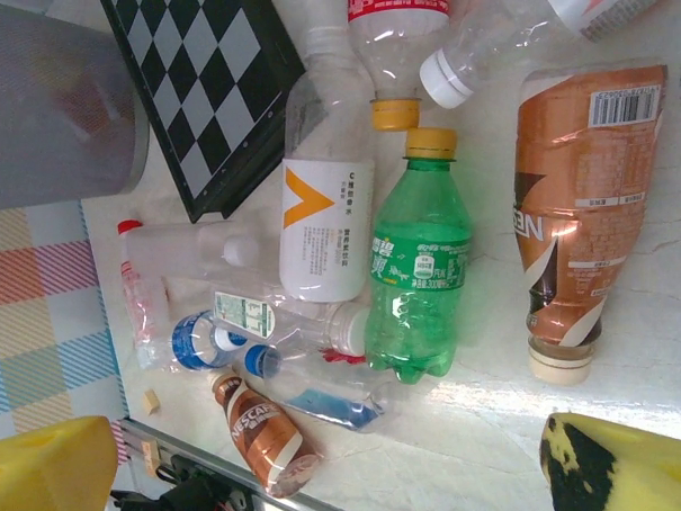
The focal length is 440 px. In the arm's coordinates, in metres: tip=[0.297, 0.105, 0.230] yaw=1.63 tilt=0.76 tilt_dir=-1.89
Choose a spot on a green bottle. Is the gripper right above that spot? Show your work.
Green bottle: pixel (418, 281)
Where the gripper would land: (556, 288)
Offset right in the picture ≈ -0.073 m
Offset up in the picture ≈ -0.006 m
Picture right, in the arm's axes = (cos(yaw), sin(yaw)) = (cos(1.63), sin(1.63)) = (-0.059, 0.998)
Picture up, in the arm's axes = (-sin(yaw), cos(yaw)) = (-0.998, -0.059)
Move = offset right * picture right + offset up * picture up = -0.073 * (-0.059, 0.998) + (-0.006) * (-0.998, -0.059) = (0.010, -0.073) m
New position = tip + move = (0.297, 0.105) + (0.010, -0.073) = (0.307, 0.032) m
Length of the move = sqrt(0.010^2 + (-0.073)^2) = 0.074 m
Lined up (within 0.02 m)? 0.074 >= 0.02, so no
